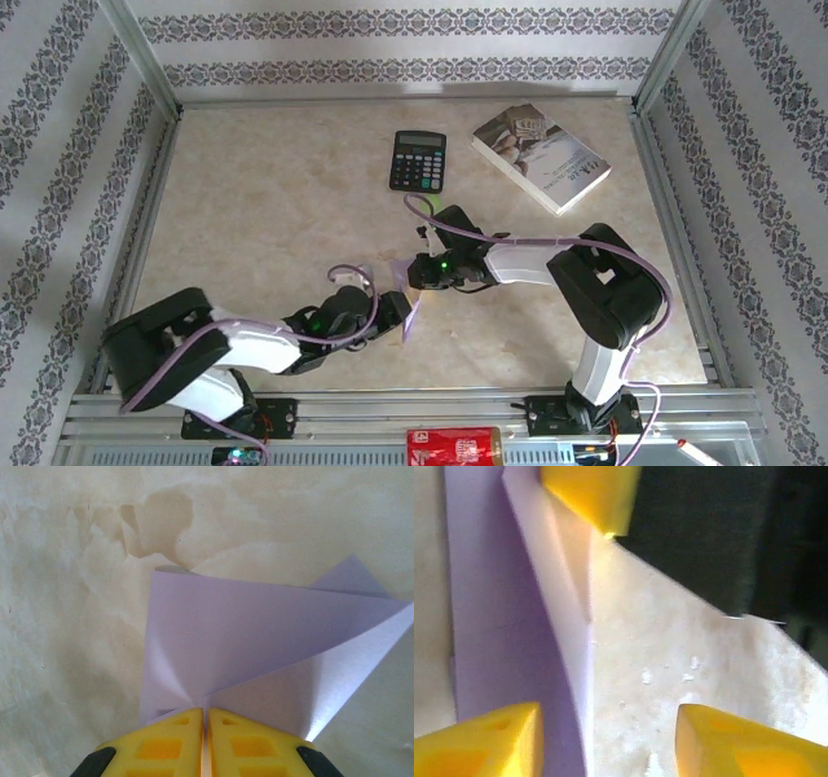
Measured only along the gripper's pointing direction, how far away from the fingertips is the paper seen at column 483, row 521? Report lengths in inches. Format: JSON

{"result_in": 1.5}

The gripper needs to line up with the paper seen at column 483, row 521; what side-to-side move does that take? Report lengths in inches. Format: JSON Count right as positive.

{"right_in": -1.3}

